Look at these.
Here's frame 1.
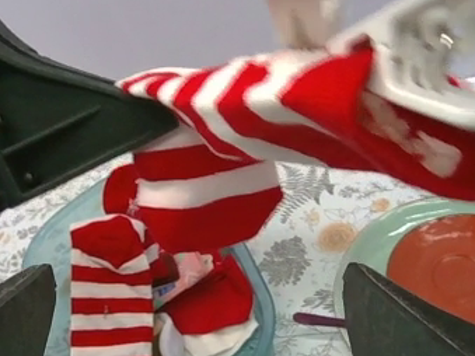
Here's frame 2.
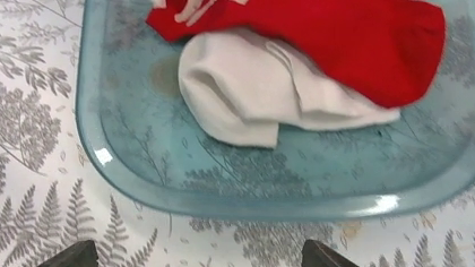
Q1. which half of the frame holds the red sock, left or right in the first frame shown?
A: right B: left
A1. B

